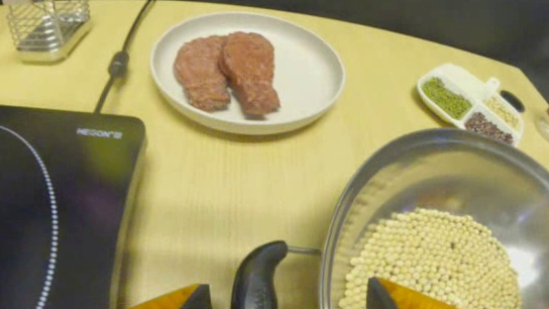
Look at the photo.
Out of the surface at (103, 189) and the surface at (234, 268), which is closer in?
The surface at (103, 189)
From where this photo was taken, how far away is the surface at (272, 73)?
35.2 cm
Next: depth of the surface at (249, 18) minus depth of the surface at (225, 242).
17.9 cm
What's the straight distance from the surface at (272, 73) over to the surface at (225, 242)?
21.8 cm
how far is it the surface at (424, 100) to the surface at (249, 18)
27.1 cm
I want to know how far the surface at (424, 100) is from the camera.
38.5 cm
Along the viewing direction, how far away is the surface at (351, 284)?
21.0 cm
